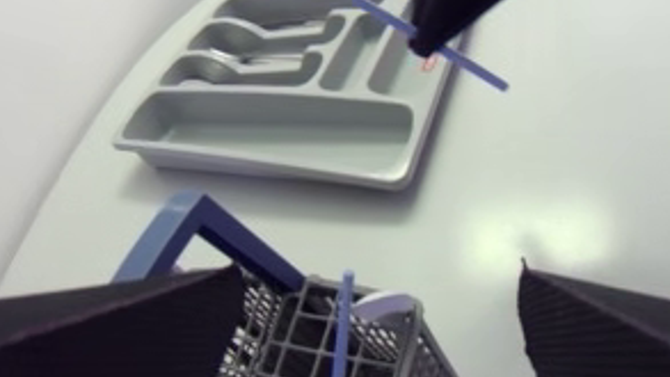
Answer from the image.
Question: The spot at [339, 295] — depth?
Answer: 9.7 inches

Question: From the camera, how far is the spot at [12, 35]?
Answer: 24.1 inches

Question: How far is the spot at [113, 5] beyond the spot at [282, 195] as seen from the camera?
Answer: 11.7 inches

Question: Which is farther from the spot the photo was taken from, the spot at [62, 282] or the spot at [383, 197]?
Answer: the spot at [62, 282]

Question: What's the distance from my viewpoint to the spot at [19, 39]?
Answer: 24.6 inches

